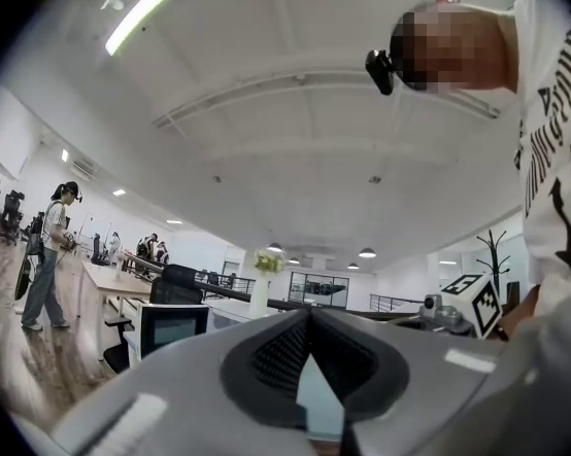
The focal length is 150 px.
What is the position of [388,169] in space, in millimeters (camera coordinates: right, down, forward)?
(1895, -1136, 2464)

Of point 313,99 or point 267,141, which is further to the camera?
point 267,141

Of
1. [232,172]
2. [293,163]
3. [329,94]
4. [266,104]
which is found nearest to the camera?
[329,94]

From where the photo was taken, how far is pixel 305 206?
13.175 ft

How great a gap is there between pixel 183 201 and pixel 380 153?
4.198 metres

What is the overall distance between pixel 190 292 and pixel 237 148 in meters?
2.778

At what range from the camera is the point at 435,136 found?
62.84 inches

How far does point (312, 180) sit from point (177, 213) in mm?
3161

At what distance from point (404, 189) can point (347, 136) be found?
65.89 inches

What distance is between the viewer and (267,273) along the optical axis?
84.0cm

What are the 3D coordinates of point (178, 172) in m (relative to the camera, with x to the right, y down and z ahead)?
(-2.314, -1.199, 3.003)

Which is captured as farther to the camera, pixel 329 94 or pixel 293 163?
pixel 293 163

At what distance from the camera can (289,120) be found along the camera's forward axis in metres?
2.273

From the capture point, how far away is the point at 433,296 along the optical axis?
5.97 inches

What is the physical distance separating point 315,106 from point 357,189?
74.04 inches

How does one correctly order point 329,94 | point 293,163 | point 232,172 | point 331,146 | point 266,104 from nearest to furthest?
point 329,94, point 266,104, point 331,146, point 293,163, point 232,172

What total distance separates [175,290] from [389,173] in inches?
140.91

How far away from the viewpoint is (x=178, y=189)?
3153mm

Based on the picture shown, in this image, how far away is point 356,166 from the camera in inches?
104.28

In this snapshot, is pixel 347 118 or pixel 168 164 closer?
pixel 347 118

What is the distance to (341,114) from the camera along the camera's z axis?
1974 millimetres

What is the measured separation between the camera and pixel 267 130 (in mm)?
2494

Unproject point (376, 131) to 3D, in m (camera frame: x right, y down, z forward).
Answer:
(1.399, -1.569, 1.999)
